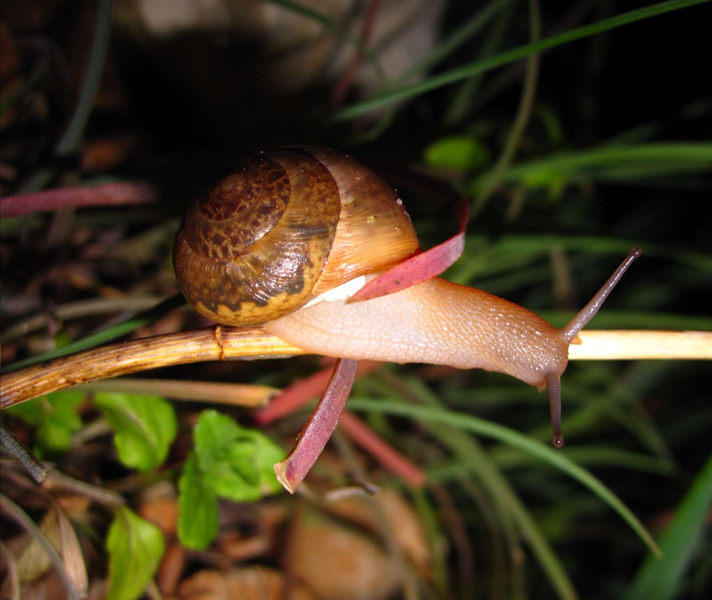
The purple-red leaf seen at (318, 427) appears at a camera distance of 7 cm.
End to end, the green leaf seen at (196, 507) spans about 1 cm.
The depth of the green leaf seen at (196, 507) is 8 cm.
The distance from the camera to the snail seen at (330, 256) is 7 cm.
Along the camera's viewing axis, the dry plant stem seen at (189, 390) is 8 cm out.
